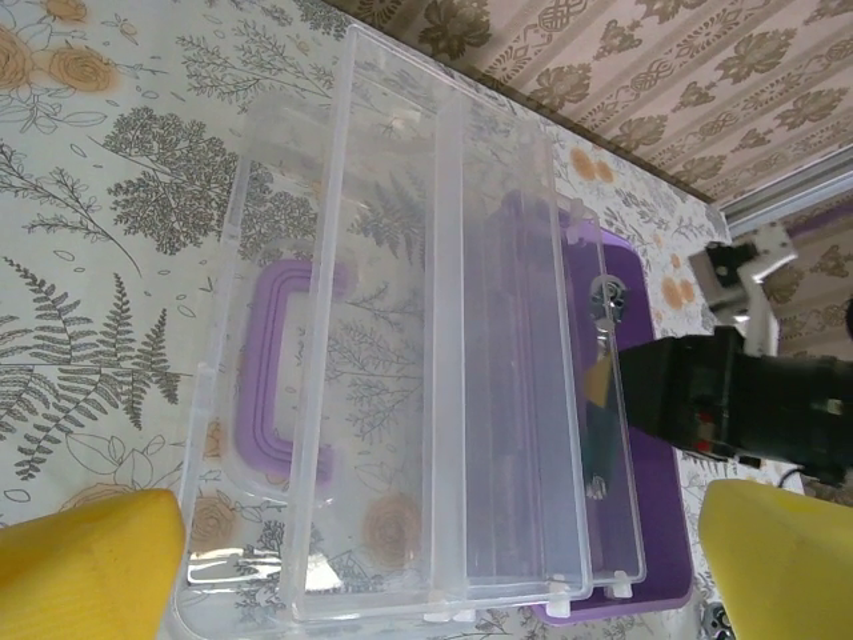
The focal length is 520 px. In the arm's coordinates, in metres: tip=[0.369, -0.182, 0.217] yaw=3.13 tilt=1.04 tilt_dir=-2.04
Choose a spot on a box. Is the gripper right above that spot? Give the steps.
Box: at (640, 560)
Where the gripper would land: (185, 541)
Offset right in the image ≈ 0.204 m
Offset up in the image ≈ -0.010 m
Image right, in the arm's axes = (cos(yaw), sin(yaw)) = (cos(3.13), sin(3.13)) = (-1.000, 0.012)
Image up, in the arm's axes = (-sin(yaw), cos(yaw)) = (-0.012, -1.000)
Move = offset right · image right + offset up · image up = 0.204 · (-1.000, 0.012) + (-0.010) · (-0.012, -1.000) = (-0.204, 0.012) m
Goal = tip + move = (0.369, -0.182) + (-0.204, 0.012) = (0.165, -0.170) m
Length of the move = √((-0.204)² + 0.012²) = 0.204 m
Lined up (within 0.02 m)? 0.204 ≥ 0.02, so no
